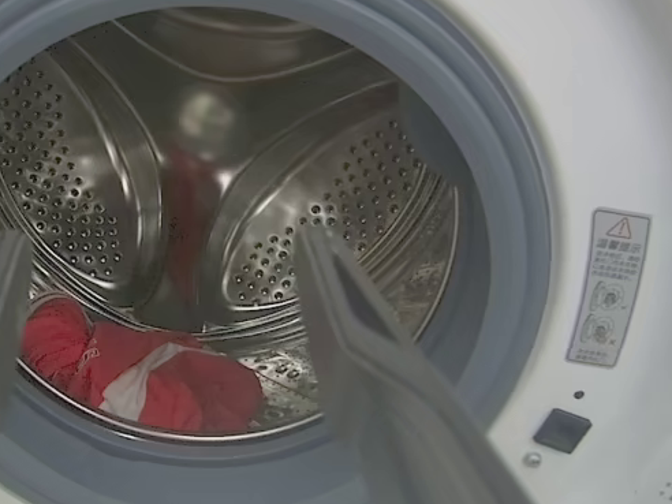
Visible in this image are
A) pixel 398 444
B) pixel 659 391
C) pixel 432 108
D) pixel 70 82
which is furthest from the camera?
pixel 70 82

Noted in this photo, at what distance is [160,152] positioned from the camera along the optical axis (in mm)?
692

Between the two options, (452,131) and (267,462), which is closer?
(452,131)

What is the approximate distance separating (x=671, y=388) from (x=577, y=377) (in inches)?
1.65

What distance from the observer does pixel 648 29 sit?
12.14 inches

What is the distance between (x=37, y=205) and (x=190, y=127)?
19.4cm

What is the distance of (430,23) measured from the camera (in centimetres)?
29.9

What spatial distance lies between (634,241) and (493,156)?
8.4 cm

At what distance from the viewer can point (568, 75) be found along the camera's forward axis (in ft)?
1.045

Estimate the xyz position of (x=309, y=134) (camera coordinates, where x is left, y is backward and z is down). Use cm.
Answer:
(3.0, -71.5, -12.3)

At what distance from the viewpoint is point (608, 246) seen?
0.358 meters

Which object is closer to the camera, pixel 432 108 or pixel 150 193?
pixel 432 108

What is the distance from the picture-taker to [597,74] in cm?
31.9

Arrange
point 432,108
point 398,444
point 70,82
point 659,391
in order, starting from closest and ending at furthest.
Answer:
1. point 398,444
2. point 432,108
3. point 659,391
4. point 70,82

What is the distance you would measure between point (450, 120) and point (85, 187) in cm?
49.8

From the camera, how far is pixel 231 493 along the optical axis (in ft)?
1.376

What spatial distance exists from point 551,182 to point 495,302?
64 millimetres

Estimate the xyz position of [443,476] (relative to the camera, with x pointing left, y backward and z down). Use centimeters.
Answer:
(-1.0, -7.1, 2.2)

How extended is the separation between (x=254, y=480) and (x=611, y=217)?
25.1cm

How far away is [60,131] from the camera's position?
2.213 ft

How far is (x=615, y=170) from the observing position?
1.119 ft

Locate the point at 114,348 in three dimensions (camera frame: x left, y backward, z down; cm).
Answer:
(18.7, -55.5, 8.4)

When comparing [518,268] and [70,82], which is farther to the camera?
[70,82]
